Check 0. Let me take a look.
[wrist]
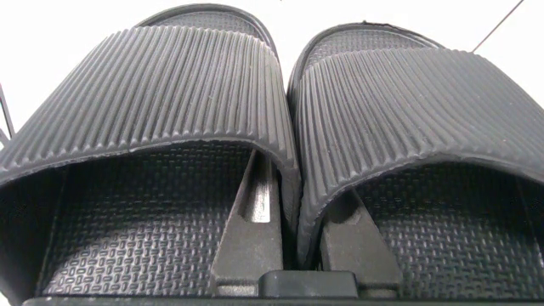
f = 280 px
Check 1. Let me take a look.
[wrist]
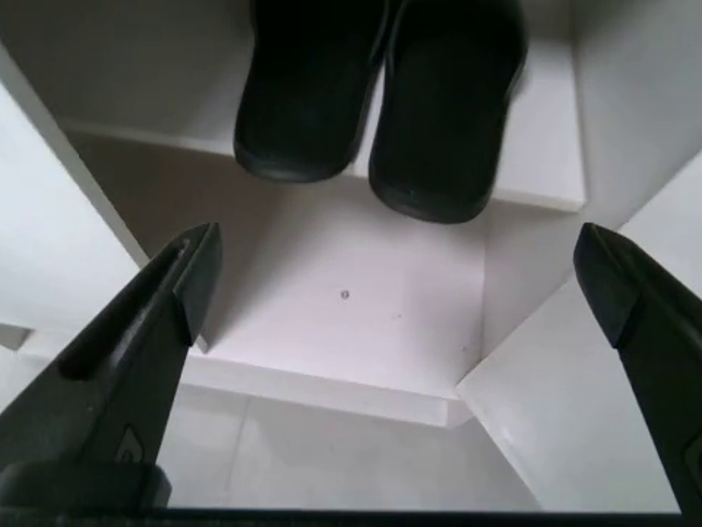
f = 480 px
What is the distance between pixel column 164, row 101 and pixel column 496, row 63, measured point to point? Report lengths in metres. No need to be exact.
0.19 metres
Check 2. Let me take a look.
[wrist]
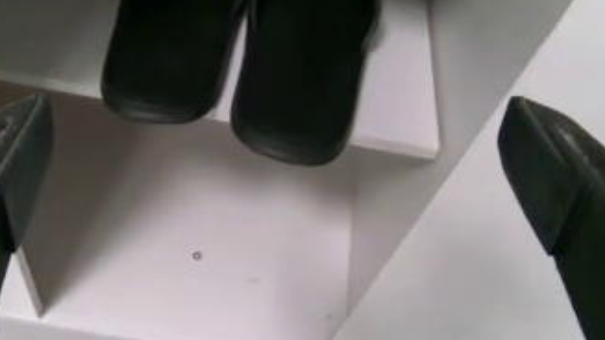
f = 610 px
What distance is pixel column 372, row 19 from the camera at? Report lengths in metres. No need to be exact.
0.36 metres
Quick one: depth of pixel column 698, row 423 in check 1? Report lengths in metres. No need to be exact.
0.08 metres
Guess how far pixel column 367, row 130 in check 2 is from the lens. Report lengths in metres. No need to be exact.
0.34 metres
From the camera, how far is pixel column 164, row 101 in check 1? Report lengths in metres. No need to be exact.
0.29 metres
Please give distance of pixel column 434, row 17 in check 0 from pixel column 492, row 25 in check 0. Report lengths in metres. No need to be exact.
0.07 metres
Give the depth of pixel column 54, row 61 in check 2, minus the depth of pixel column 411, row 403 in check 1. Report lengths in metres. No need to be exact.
-0.16 metres
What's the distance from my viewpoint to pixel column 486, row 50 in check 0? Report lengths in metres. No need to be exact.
0.35 metres
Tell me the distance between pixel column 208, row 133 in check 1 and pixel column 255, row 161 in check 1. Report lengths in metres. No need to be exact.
0.05 metres
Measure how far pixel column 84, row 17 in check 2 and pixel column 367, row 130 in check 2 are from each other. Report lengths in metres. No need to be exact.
0.19 metres
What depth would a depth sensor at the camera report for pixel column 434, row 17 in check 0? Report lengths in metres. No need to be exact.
0.37 metres
